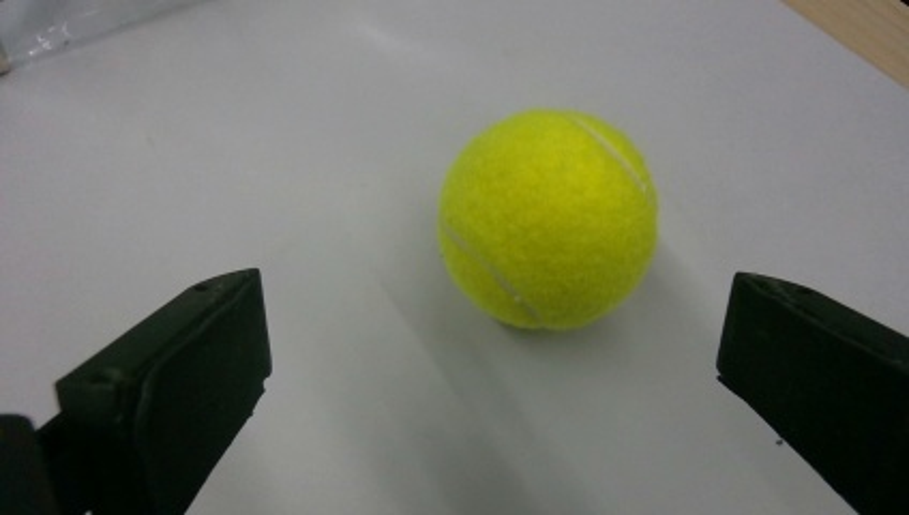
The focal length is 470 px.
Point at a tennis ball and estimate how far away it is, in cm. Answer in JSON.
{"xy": [547, 202], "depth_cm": 11.4}
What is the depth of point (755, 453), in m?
0.151
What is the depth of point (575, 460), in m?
0.148
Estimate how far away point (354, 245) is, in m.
0.175
